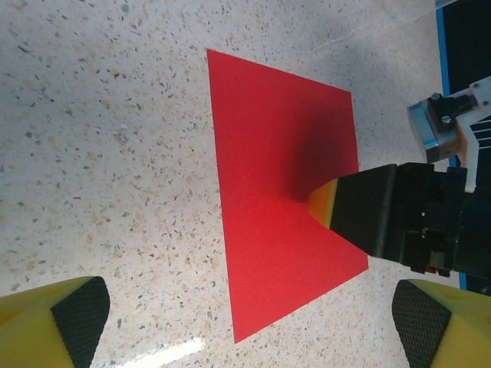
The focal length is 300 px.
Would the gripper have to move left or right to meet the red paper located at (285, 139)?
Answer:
right
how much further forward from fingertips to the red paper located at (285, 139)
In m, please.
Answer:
about 0.170 meters
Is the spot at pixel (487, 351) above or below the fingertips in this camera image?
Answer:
below
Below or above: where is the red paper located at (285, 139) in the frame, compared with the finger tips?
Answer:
above
